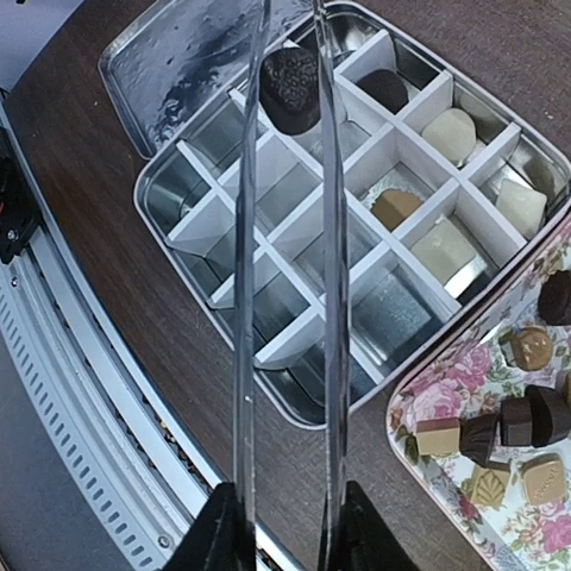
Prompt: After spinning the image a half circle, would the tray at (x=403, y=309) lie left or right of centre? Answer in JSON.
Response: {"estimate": "left"}

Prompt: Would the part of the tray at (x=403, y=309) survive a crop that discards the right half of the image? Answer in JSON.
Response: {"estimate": "no"}

